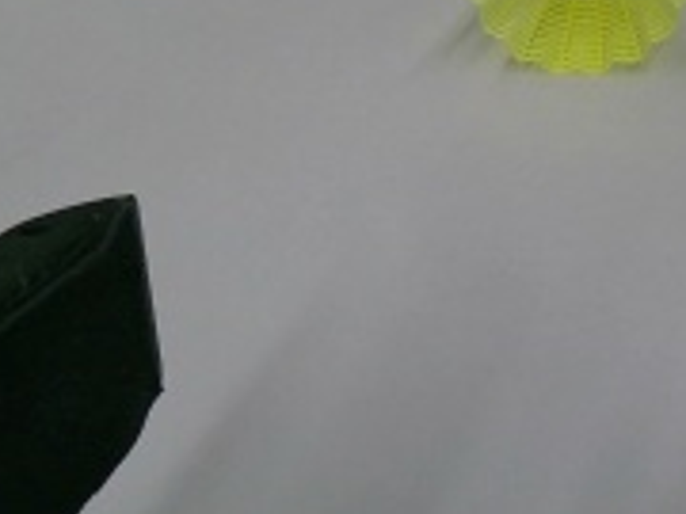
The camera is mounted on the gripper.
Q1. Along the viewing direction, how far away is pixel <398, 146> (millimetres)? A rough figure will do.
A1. 237 millimeters

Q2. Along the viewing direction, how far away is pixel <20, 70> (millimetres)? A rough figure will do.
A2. 302 millimeters

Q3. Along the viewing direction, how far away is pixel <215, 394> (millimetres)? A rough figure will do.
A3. 194 millimeters

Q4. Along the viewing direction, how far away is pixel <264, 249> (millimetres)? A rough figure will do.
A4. 221 millimeters

